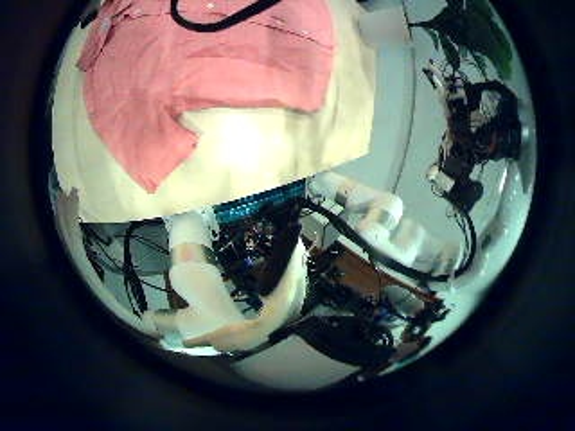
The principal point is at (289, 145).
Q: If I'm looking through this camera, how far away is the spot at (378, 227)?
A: I'd say 0.248 m.
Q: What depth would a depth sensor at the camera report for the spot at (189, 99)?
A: Close to 0.181 m.
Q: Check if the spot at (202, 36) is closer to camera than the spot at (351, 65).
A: yes
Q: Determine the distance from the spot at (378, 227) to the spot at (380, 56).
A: I'd say 1.192 m.
